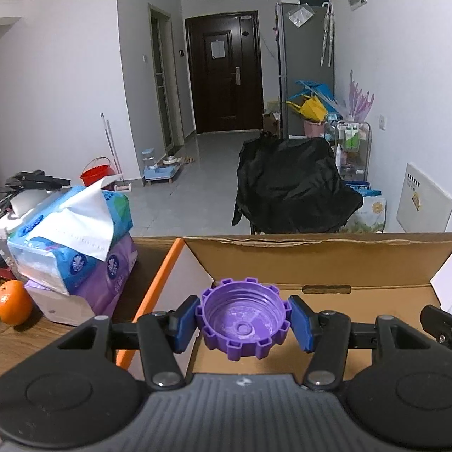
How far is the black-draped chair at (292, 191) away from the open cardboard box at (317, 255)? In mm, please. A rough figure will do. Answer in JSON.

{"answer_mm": 1059}

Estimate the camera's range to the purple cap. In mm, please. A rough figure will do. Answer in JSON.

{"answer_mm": 143}

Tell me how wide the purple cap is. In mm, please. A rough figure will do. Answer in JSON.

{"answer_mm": 48}

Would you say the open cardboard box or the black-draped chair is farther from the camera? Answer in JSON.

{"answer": "black-draped chair"}

